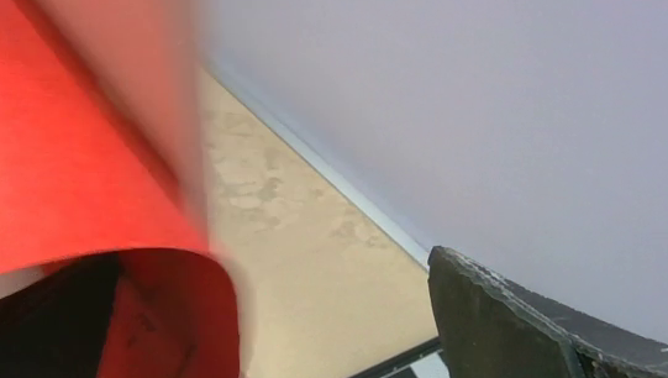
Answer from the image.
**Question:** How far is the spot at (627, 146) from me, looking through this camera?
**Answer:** About 480 mm from the camera.

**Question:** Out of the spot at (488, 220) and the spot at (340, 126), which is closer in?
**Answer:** The nearer one is the spot at (488, 220).

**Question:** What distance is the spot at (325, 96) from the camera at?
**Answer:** About 755 mm from the camera.

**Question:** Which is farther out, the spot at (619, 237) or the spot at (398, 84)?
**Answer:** The spot at (398, 84) is more distant.

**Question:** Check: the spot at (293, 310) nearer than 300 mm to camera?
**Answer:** No

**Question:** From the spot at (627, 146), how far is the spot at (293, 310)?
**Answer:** My estimate is 388 mm.

